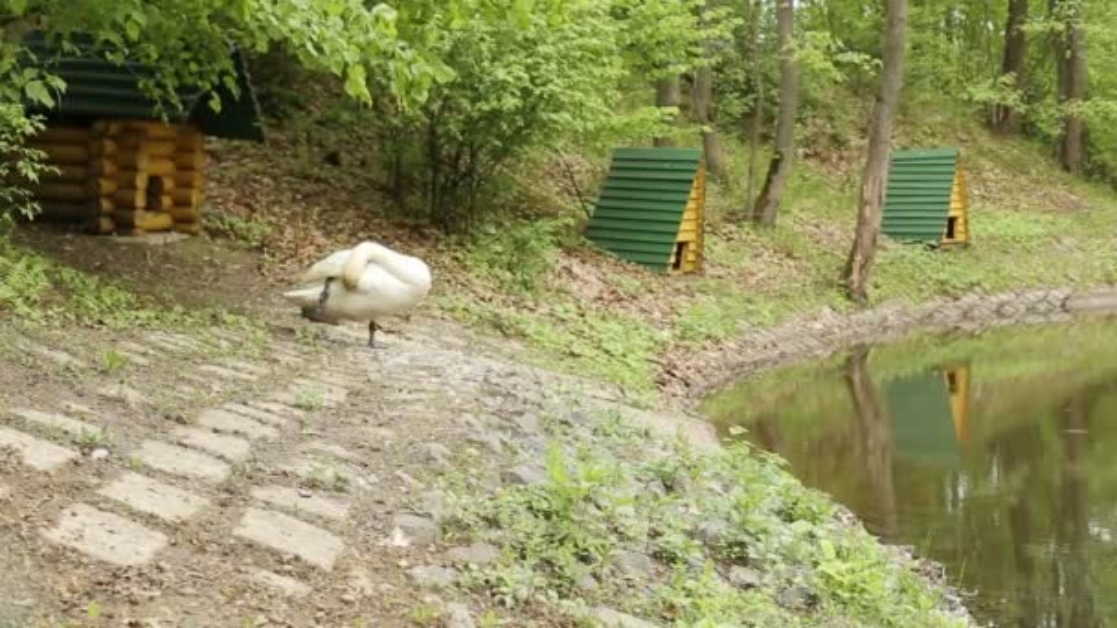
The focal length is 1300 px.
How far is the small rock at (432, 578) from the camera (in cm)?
447.3
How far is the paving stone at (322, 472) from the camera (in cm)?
536.3
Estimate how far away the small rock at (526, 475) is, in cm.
593.8
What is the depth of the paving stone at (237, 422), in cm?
599.6
